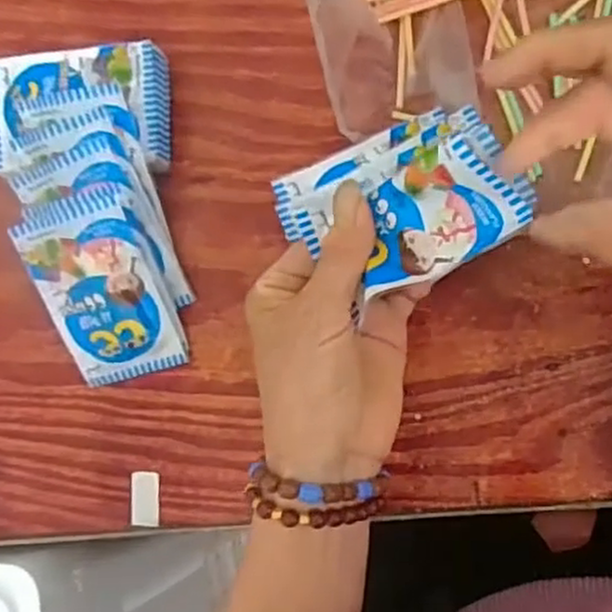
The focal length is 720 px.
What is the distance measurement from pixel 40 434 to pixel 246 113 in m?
0.236

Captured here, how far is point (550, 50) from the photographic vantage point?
26.0 centimetres

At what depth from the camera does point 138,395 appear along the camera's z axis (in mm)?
461

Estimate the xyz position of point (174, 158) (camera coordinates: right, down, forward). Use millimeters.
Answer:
(-76, -88, 460)

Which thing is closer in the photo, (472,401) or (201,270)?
(472,401)

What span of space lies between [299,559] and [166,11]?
340 mm

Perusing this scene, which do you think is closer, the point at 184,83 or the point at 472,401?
the point at 472,401

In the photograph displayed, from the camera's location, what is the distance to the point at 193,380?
45.0 cm

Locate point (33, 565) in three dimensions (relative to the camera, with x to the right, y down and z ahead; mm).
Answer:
(-161, 159, 466)

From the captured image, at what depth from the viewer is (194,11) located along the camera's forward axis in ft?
1.531

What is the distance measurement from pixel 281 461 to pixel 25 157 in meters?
0.254

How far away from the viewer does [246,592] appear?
313mm

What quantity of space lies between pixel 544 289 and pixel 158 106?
0.817 feet

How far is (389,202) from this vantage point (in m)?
0.290

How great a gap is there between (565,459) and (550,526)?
0.191 metres

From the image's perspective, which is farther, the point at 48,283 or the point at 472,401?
the point at 48,283

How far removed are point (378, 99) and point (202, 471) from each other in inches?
9.56

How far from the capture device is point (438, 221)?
28.0 centimetres

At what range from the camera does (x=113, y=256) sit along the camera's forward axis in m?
0.435

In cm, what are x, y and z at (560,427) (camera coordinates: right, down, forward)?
(14.2, 6.8, 38.3)

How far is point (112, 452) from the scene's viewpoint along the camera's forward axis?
0.461 metres
